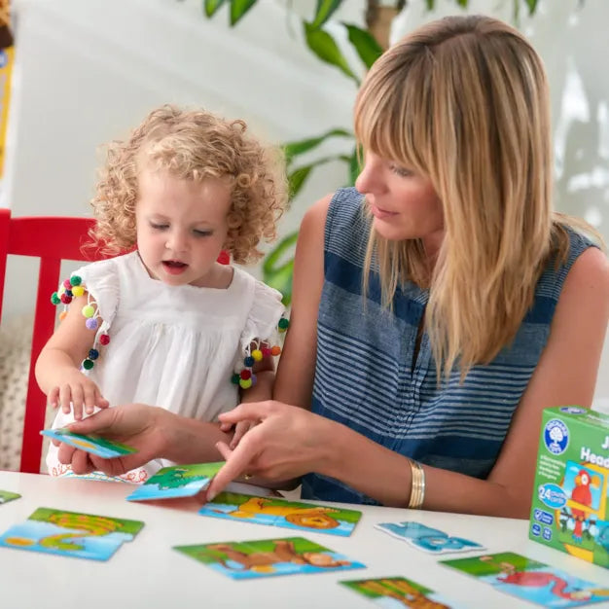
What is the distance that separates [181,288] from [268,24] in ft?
5.78

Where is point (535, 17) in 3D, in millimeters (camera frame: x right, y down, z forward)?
(806, -1003, 3328)

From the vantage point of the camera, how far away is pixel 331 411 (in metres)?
1.54

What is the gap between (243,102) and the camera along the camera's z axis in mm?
3111

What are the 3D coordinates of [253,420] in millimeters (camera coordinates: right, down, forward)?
(-72, 164, 1343)

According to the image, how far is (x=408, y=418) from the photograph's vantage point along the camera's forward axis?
148 cm

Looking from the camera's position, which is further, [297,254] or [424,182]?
[297,254]

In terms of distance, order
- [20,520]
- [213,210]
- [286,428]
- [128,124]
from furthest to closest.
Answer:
[128,124]
[213,210]
[286,428]
[20,520]

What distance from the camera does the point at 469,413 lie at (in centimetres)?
143

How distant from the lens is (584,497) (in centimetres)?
109

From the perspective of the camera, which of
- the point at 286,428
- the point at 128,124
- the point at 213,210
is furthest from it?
the point at 128,124

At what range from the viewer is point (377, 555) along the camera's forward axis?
1058 mm

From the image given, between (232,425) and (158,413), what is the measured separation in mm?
154

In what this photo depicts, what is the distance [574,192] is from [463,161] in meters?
2.17

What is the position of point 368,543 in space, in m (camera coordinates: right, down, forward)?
(0.07, 0.27, 1.09)

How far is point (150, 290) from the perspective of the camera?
5.14ft

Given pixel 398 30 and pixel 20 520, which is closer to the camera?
pixel 20 520

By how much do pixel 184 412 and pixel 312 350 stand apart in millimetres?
237

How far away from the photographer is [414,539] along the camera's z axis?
1.12 meters

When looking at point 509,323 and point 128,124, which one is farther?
point 128,124

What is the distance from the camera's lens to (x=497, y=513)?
137 centimetres

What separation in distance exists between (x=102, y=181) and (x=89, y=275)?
18 cm

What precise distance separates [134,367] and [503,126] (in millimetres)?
693
